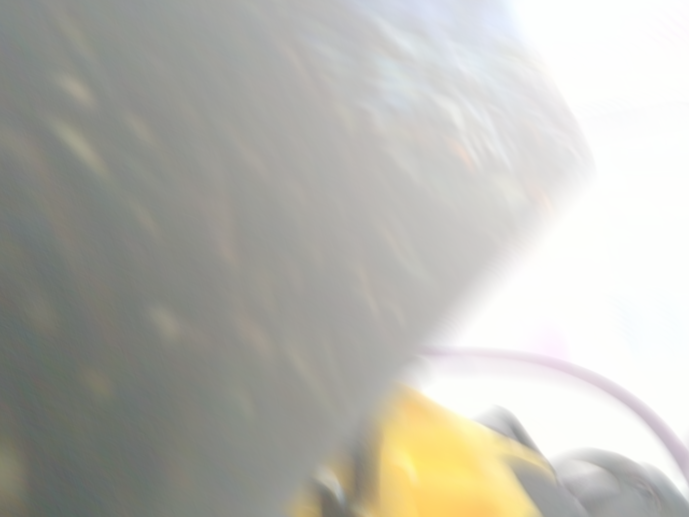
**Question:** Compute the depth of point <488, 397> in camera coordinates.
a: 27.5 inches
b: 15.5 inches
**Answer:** a

